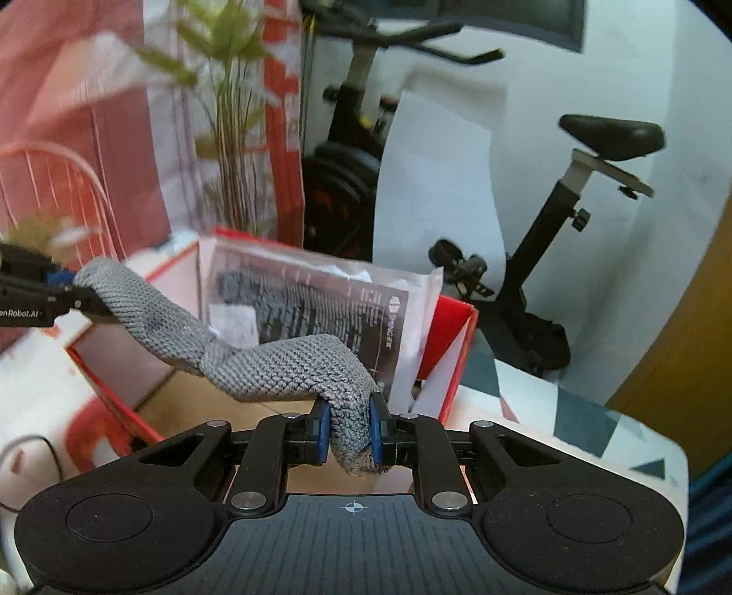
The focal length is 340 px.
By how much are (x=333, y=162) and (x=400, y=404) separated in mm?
774

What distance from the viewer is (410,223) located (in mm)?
796

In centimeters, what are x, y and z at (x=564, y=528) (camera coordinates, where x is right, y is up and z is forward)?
(3.7, -3.6, 4.2)

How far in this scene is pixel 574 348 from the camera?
3.198 feet

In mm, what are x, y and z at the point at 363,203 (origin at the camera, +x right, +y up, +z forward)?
(38, 320, 900)

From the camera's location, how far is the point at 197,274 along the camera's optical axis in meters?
0.369

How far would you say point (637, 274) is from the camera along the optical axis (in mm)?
596

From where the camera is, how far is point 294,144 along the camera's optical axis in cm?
77.7

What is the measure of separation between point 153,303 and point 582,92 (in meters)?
1.063

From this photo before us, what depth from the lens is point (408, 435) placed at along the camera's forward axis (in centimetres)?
9.6

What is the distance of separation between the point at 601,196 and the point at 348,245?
79.7 cm

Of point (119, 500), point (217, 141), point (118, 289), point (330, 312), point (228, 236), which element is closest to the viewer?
point (119, 500)

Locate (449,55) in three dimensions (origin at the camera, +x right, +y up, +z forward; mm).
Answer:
(282, 744, 714)

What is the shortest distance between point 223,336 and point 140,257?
0.353 m

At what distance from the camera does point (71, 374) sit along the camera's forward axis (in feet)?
1.164

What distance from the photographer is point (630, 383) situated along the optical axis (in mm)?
447

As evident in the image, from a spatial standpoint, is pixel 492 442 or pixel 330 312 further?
pixel 330 312

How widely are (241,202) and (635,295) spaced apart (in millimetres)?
948

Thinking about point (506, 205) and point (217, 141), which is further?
point (506, 205)

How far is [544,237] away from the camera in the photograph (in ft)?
2.225

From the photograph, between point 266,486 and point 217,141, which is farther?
point 217,141

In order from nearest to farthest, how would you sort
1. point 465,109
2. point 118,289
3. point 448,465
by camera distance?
1. point 448,465
2. point 118,289
3. point 465,109

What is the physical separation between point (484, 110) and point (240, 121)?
68.6 centimetres
